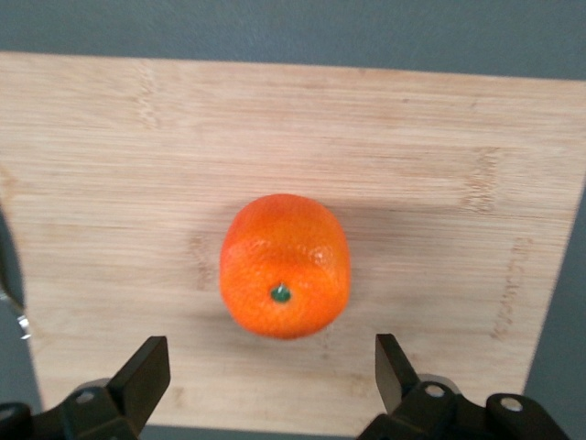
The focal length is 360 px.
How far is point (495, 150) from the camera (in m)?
0.188
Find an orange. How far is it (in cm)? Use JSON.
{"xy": [286, 254], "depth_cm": 15.1}
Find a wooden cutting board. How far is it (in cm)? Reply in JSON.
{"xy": [449, 176], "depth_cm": 19.3}
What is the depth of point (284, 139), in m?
0.189
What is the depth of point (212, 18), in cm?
18.3
